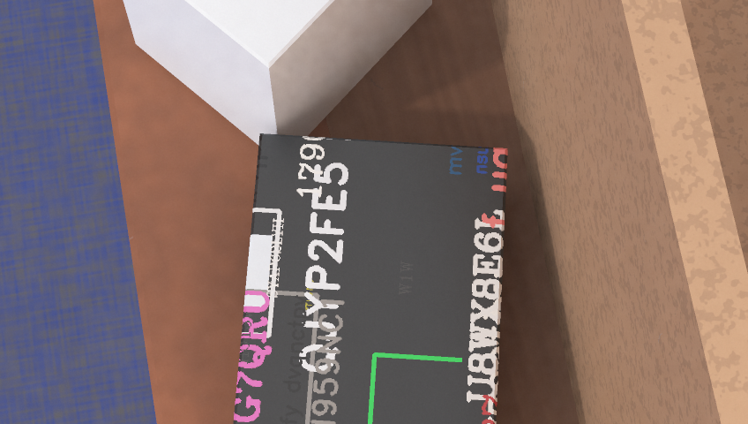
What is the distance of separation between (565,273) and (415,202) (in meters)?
0.04

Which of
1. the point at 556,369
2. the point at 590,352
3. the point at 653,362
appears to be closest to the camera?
the point at 653,362

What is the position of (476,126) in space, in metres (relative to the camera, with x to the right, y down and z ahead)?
(0.031, -0.025, 0.539)

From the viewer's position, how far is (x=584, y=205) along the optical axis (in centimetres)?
44.5

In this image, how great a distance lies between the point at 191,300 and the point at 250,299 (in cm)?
3.7

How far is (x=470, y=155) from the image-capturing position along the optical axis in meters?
0.50

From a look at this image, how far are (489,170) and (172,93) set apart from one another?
0.341 feet

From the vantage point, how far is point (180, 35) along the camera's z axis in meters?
0.50

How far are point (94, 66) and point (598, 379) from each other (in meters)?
0.90

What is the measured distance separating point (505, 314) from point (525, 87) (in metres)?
0.07

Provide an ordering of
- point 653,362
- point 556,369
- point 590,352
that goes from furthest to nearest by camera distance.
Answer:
point 556,369 > point 590,352 > point 653,362

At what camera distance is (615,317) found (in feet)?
1.40

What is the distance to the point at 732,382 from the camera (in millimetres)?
339

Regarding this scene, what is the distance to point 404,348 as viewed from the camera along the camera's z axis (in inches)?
19.08

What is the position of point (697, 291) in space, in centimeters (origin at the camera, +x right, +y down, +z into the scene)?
(6.1, 1.5, 34.5)

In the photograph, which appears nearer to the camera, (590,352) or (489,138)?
(590,352)

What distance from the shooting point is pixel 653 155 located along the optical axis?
35.8cm

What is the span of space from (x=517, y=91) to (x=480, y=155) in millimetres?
33

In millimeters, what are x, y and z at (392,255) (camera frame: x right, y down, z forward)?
(5, 12, 493)

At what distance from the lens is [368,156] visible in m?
0.50

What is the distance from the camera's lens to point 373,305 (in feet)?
1.60

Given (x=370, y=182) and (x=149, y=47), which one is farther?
(x=149, y=47)

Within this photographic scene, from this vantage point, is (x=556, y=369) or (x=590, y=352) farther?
(x=556, y=369)
